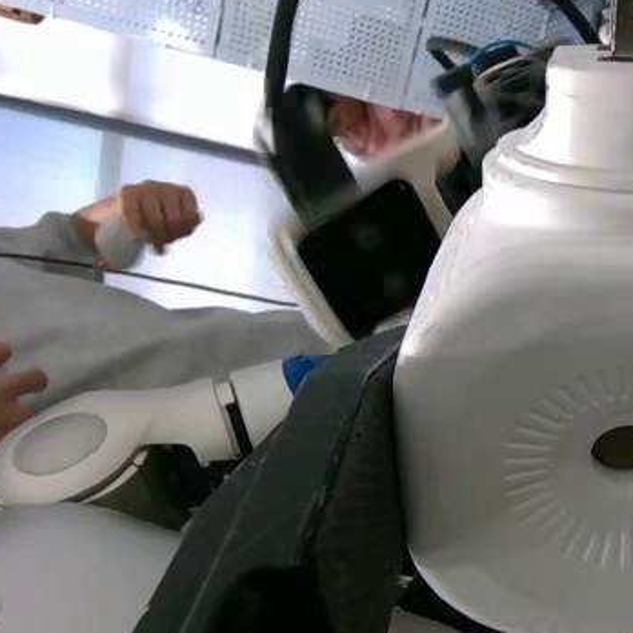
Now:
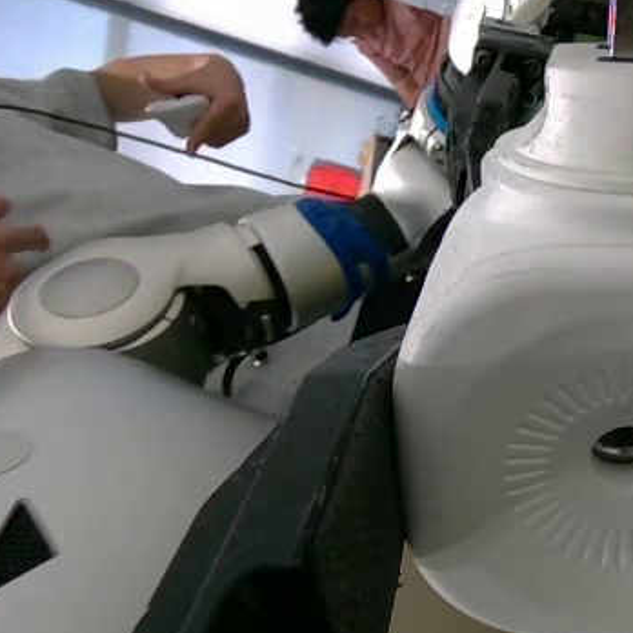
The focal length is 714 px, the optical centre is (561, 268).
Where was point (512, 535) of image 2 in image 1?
moved
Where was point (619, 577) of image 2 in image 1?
moved
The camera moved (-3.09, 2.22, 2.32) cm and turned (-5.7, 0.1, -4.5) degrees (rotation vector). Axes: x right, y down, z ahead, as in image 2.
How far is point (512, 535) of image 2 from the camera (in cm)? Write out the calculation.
Match in image 1: it moved, so can't triangulate
Depth ~ 8.8 cm
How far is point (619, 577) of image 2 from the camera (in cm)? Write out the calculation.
Match in image 1: it moved, so can't triangulate
Depth ~ 9.0 cm
